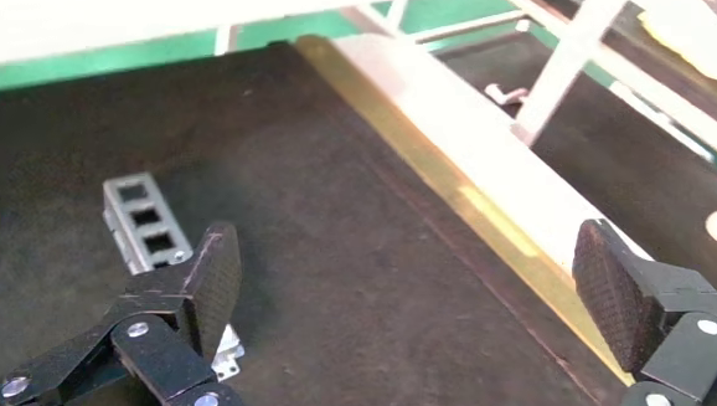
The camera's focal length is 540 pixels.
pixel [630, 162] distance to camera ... 50 in
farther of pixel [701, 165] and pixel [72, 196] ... Pixel [701, 165]
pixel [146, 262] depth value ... 12 in
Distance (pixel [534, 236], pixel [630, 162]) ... 38 in
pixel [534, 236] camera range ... 18 in
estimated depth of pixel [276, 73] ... 18 in
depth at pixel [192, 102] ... 16 in
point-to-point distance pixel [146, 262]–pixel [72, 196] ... 3 in
